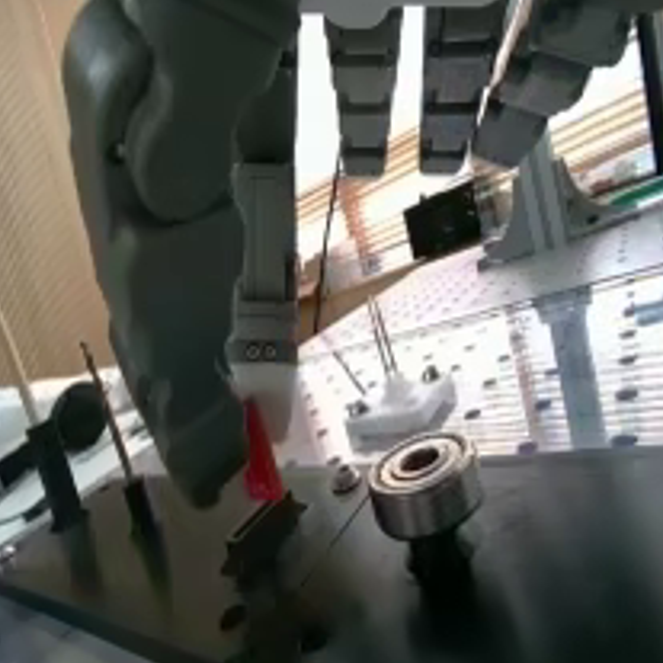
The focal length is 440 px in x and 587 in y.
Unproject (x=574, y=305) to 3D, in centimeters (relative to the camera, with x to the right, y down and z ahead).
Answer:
(13.3, -1.1, 23.9)

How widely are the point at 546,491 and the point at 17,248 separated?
2.72 m

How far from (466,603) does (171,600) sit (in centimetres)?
8.2

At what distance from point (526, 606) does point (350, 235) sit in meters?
3.19

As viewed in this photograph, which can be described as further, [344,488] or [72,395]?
[72,395]

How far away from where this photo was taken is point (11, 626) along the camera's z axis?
0.535ft

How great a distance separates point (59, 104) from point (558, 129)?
279.1cm

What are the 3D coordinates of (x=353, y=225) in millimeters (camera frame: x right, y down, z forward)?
(162, -578, 3184)

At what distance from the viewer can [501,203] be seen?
8.005 feet

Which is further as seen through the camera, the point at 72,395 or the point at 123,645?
the point at 72,395

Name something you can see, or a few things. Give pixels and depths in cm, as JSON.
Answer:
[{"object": "metal bearing", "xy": [424, 485], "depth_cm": 8.6}]

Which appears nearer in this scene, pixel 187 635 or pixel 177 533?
pixel 187 635

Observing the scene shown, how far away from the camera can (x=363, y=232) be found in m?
3.15

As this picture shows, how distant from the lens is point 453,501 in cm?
8.5

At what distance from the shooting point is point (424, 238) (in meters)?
2.65

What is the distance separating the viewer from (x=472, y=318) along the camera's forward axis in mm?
300

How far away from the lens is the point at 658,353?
153 millimetres

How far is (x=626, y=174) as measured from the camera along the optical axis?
2165 millimetres
